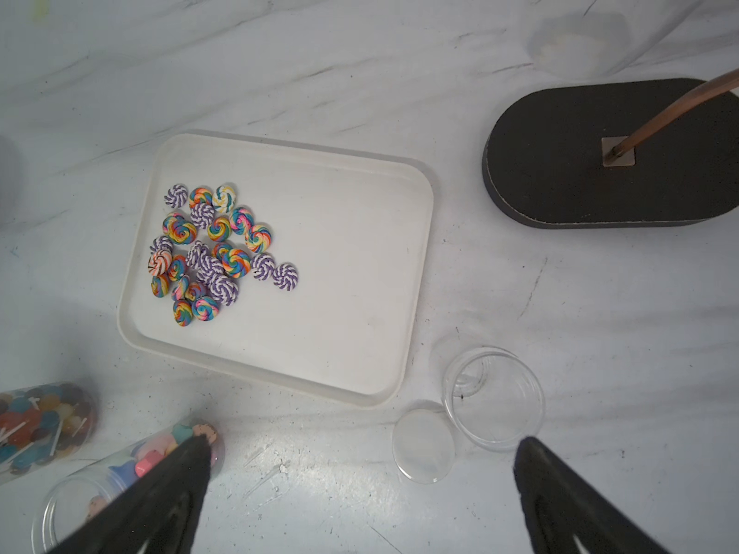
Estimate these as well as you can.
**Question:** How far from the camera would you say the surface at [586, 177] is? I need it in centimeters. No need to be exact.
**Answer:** The depth is 28 cm.

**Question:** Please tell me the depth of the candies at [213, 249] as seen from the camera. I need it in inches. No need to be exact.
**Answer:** The candies at [213, 249] sits about 13 in away.

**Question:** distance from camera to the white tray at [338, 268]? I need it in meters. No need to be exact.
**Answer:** About 0.31 m from the camera.

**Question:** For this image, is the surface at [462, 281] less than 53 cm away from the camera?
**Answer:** yes

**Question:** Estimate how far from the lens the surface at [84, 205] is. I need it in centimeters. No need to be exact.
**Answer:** That's 36 cm.

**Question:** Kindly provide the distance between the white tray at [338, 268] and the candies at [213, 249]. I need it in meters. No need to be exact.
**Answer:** I'd say 0.13 m.

